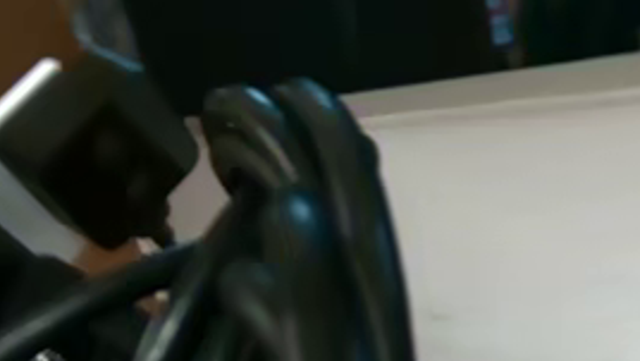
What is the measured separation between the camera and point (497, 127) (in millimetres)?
636

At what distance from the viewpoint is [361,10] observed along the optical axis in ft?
4.399

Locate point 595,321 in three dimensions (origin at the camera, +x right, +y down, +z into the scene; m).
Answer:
(0.228, 0.116, 0.613)

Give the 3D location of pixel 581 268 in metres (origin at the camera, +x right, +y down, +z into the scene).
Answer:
(0.214, 0.072, 0.611)

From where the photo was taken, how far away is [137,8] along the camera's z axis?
1.087 m

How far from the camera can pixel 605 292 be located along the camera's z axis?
60.0 cm

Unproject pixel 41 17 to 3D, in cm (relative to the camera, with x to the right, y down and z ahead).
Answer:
(-35.4, -20.8, 107.3)

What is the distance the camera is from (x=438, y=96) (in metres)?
0.704

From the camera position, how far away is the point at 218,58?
3.754 feet

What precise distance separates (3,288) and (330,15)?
3.771 feet

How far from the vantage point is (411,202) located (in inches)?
28.83

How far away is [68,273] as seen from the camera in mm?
191

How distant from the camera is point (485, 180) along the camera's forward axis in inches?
25.97
